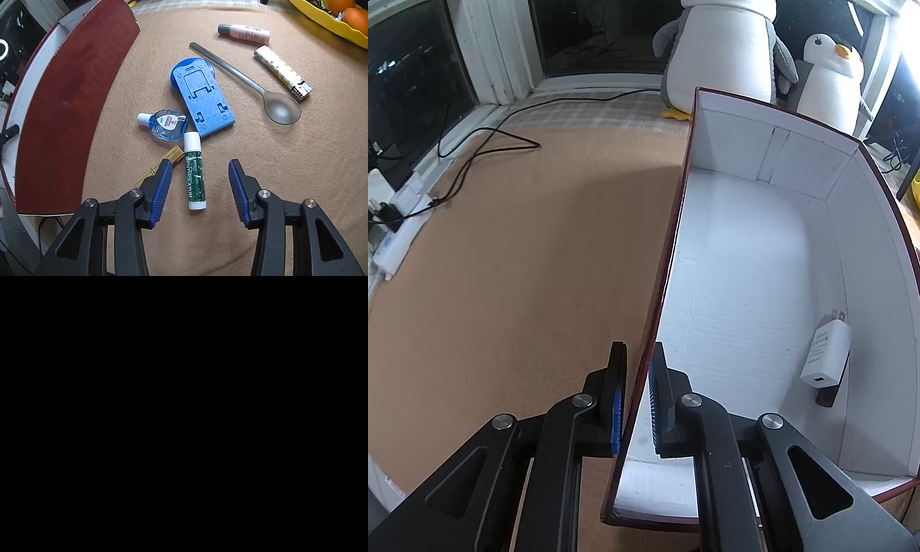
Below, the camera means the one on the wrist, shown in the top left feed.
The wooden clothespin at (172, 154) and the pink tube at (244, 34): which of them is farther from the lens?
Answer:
the pink tube
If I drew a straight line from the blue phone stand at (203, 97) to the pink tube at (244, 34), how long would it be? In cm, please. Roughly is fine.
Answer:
11 centimeters
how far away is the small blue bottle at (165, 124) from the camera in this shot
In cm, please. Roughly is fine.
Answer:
15 centimeters
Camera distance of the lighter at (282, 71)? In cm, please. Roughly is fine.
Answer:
16 centimeters
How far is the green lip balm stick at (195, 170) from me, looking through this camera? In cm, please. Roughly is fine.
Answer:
13 centimeters
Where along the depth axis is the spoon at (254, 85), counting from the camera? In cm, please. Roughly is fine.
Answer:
16 centimeters
